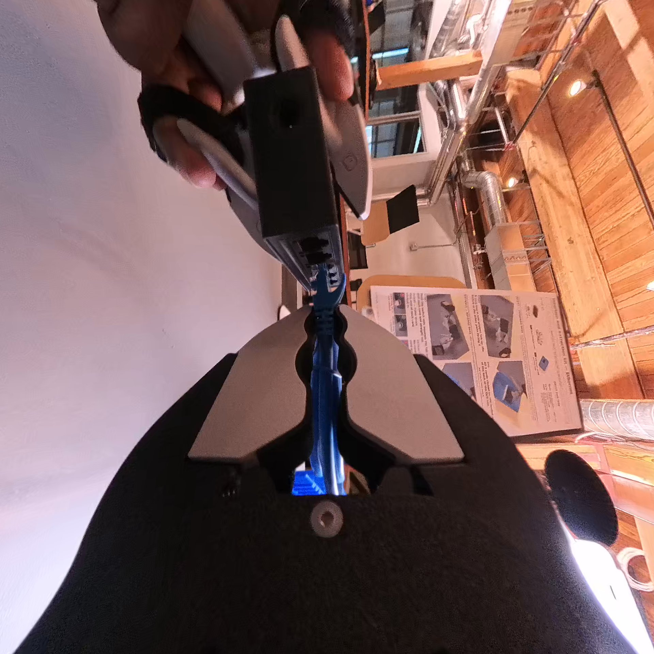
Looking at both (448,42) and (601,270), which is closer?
(601,270)

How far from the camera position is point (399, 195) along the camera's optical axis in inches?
82.71

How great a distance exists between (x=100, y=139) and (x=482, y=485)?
230 millimetres

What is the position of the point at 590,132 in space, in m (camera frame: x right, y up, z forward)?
(2.725, 2.016, 2.841)

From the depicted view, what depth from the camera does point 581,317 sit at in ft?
8.969

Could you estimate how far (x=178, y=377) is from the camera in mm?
203

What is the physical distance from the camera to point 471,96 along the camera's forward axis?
363.4 centimetres

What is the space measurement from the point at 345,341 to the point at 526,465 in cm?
6.0

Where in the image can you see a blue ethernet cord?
(324, 355)

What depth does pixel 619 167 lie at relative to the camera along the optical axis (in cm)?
257.5

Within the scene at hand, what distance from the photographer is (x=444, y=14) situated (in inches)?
153.04

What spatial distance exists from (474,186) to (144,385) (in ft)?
16.054

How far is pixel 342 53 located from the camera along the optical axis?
114 mm

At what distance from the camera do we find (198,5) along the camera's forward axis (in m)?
0.101

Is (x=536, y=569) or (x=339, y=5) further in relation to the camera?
(x=339, y=5)

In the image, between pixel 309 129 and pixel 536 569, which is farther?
pixel 309 129

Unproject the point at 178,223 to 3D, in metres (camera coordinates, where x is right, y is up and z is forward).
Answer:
(-0.117, 0.081, 0.216)

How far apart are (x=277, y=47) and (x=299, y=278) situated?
0.270 ft
